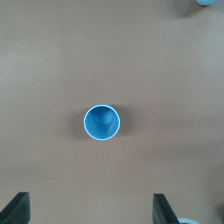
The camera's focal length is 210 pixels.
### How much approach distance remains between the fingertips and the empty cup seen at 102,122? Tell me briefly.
Something like 399 millimetres.

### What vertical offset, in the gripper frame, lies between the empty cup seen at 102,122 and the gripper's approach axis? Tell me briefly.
The empty cup seen at 102,122 is 14 millimetres up.

